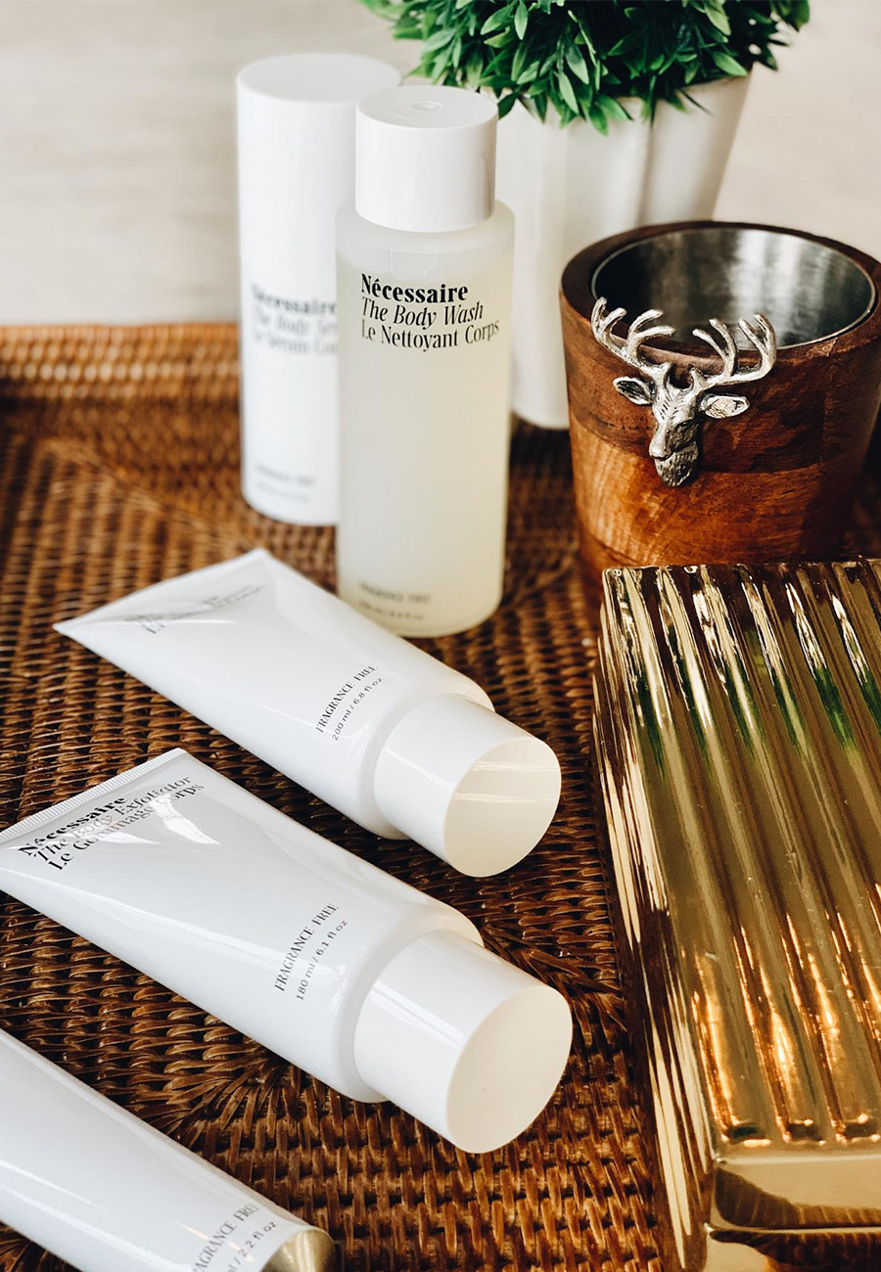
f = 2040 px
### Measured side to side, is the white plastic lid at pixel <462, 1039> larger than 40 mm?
yes

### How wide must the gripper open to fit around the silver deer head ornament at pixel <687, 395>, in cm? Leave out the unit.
5

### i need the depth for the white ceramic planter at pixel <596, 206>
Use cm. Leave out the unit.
69

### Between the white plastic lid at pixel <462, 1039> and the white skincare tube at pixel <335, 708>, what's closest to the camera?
white plastic lid

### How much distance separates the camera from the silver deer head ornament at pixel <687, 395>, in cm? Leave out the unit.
59

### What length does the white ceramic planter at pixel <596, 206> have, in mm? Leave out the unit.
134

